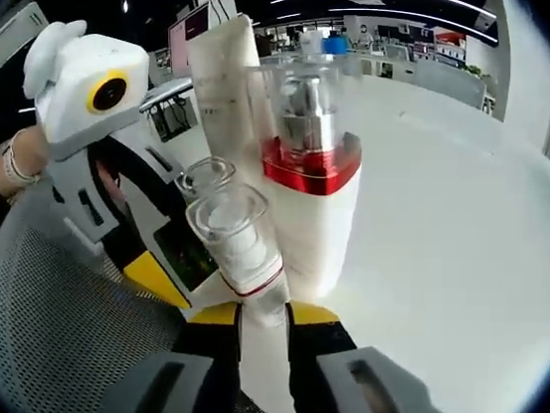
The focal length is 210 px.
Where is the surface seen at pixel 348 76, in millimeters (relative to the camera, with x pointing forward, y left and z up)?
(824, -360, 626)

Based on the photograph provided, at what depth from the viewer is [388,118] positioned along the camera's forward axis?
0.403 m

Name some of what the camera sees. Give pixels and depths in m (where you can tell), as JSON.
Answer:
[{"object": "red collar", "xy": [312, 170], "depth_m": 0.074}, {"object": "white table", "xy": [447, 270]}, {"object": "small white pump bottle", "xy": [239, 232]}]

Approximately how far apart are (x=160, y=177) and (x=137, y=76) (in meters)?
0.072

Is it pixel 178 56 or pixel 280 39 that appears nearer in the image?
pixel 178 56

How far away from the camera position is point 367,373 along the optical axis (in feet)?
0.137

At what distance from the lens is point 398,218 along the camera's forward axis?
20.3 cm

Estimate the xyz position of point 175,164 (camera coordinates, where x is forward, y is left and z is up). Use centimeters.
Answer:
(14.4, 7.5, 3.2)

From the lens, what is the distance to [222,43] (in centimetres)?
6.7

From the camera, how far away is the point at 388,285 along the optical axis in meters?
0.153

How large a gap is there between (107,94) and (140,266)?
99mm

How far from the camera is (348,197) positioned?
8.7cm

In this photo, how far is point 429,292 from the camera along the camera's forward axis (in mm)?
137

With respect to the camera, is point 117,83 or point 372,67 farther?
point 372,67

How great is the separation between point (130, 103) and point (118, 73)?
0.103ft

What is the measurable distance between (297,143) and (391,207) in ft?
0.629

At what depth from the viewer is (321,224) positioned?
87mm

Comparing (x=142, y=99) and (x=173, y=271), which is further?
(x=173, y=271)
